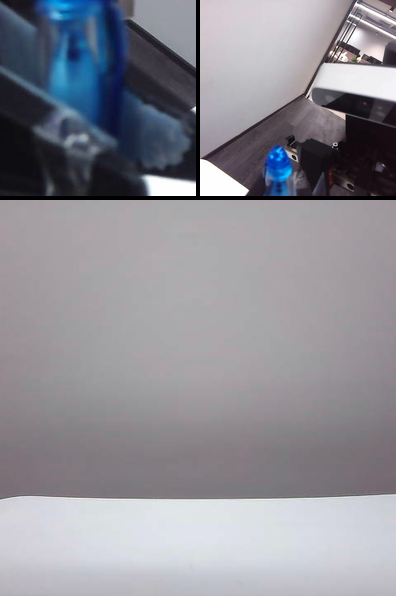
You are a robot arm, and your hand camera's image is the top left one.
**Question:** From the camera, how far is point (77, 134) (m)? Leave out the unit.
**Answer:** 0.068

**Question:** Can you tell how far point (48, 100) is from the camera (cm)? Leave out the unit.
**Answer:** 7.3

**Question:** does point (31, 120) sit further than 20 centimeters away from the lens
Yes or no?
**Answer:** no

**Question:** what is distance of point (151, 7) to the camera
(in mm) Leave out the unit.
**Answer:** 1665

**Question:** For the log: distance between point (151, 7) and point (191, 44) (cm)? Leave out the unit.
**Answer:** 27.6

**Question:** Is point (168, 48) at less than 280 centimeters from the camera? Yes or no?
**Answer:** yes

